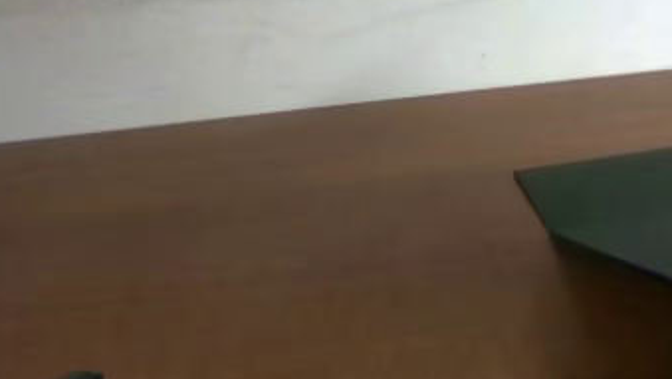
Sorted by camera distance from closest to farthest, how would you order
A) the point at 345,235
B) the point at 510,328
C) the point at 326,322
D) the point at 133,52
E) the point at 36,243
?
1. the point at 510,328
2. the point at 326,322
3. the point at 345,235
4. the point at 36,243
5. the point at 133,52

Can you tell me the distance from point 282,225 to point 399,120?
0.178 metres

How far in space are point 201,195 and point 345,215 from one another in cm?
11.8

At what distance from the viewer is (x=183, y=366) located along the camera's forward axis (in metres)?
0.352

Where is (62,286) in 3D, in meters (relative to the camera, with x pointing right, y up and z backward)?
(-0.168, -0.060, -0.426)

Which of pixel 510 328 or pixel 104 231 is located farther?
pixel 104 231

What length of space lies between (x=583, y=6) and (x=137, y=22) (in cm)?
40.3

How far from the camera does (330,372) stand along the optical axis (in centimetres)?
33.4

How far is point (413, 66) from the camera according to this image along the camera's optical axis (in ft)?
1.983

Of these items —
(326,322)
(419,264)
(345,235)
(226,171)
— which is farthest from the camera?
(226,171)

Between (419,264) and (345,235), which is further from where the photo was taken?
(345,235)

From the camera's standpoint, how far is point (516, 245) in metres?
0.401

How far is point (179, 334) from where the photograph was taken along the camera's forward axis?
37.4cm

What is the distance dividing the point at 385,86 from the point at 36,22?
30.5 cm

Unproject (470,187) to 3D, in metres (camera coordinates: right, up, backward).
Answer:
(0.100, 0.001, -0.467)

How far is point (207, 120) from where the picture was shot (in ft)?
2.049

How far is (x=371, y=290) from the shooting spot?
383 mm

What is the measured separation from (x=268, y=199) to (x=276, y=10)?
0.187m

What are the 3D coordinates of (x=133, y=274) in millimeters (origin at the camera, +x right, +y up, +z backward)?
(-126, -54, -428)

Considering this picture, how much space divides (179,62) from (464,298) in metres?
0.361

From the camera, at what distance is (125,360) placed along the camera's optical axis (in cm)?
36.1

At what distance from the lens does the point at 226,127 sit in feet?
1.989

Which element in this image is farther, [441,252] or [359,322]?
[441,252]
